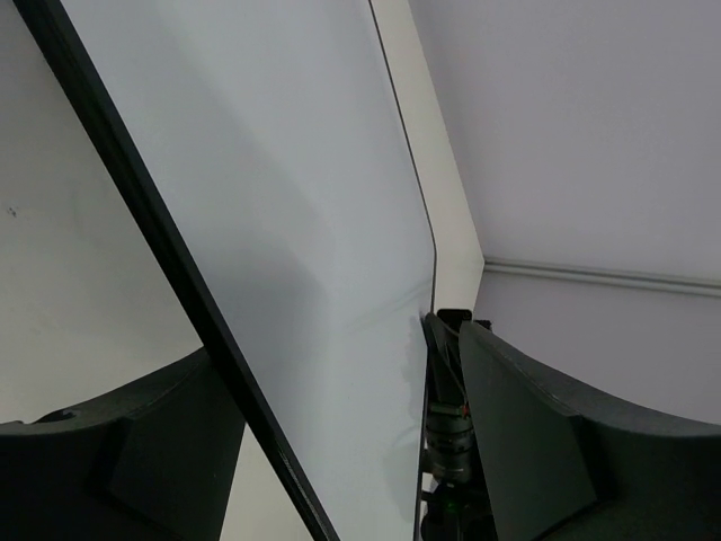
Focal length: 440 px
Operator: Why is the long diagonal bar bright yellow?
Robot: The long diagonal bar is actually black, not yellow.
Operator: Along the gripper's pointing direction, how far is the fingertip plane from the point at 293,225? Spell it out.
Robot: three centimetres
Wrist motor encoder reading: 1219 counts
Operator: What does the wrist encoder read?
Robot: The wrist motor encoder reads 1219 counts.
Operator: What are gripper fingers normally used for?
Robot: They are used to grasp and hold objects.
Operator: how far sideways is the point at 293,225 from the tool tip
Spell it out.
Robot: two centimetres left
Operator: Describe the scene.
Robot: Two dark gripper fingers reach in from the bottom of a tilted view of pale, mostly bare surfaces. A long black bar crosses the left side diagonally. Some dark mechanical equipment is partly visible behind the right finger.
